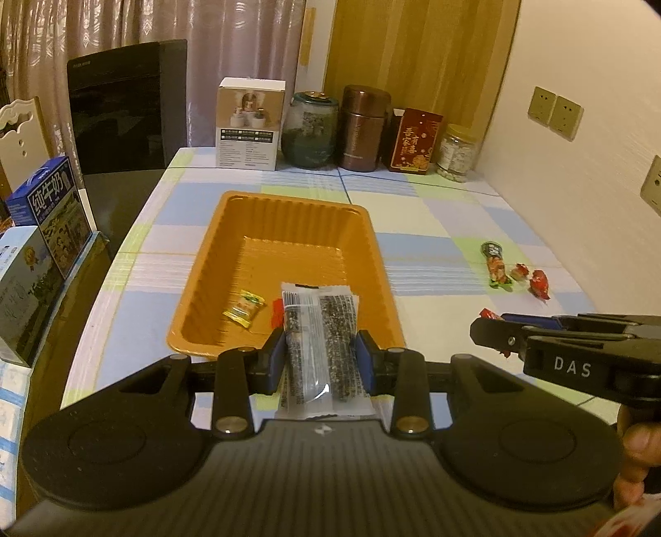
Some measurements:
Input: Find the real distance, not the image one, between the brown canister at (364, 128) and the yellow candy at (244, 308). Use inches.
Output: 19.4 in
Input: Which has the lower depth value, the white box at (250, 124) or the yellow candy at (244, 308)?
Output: the yellow candy
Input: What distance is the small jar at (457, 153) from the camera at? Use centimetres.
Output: 70.4 cm
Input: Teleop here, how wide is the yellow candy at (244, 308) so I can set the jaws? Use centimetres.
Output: 2.9 cm
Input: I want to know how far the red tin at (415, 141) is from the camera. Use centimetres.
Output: 67.5 cm
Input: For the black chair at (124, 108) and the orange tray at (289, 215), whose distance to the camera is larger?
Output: the black chair
